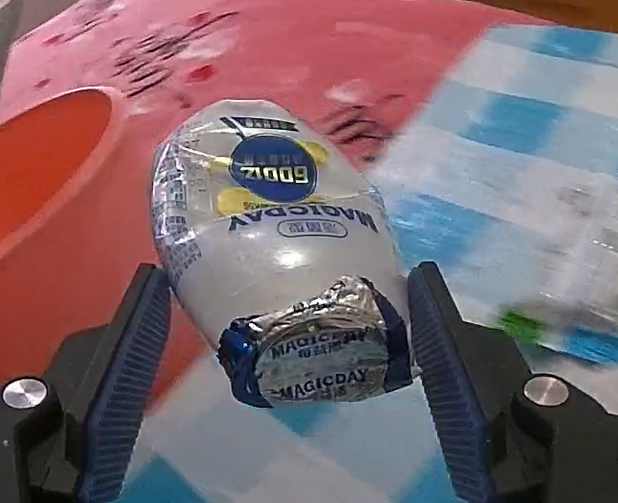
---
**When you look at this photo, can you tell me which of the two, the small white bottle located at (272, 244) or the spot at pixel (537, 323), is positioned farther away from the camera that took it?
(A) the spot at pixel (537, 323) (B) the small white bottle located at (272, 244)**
(A)

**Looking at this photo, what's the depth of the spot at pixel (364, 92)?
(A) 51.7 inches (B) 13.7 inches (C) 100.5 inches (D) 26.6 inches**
(D)

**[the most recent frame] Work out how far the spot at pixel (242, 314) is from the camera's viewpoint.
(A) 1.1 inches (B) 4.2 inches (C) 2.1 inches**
(B)

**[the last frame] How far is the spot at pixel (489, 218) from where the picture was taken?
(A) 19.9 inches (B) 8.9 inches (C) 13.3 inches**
(C)

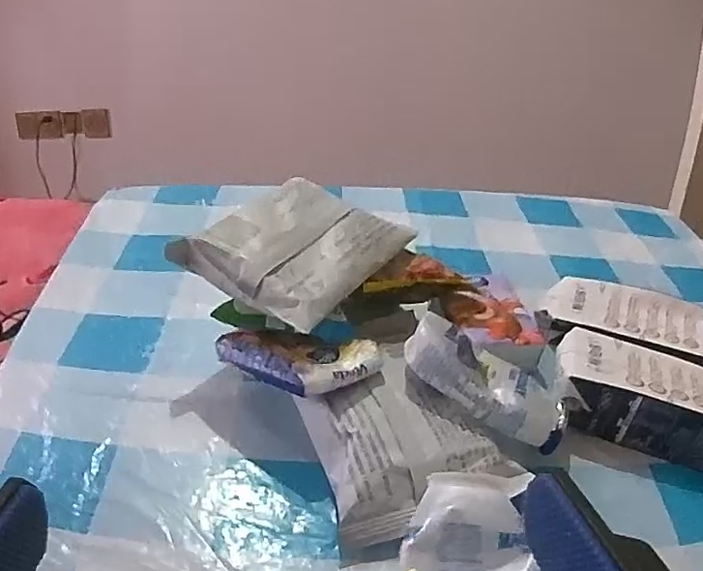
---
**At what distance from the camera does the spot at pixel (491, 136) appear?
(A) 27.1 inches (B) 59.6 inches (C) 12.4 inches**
(B)

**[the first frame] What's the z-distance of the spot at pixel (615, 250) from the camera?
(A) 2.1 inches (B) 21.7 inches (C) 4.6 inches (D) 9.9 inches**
(D)

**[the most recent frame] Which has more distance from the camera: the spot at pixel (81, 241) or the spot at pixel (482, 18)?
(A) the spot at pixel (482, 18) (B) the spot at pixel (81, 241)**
(A)

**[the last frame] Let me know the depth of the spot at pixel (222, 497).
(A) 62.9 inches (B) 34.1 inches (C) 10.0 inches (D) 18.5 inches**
(C)

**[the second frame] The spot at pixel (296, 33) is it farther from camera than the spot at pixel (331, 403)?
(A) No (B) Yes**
(B)

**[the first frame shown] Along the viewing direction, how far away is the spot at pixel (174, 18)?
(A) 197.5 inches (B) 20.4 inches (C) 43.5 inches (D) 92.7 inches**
(C)

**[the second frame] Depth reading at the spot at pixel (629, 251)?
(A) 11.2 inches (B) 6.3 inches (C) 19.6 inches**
(C)

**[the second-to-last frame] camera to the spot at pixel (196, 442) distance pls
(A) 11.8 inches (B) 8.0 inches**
(A)

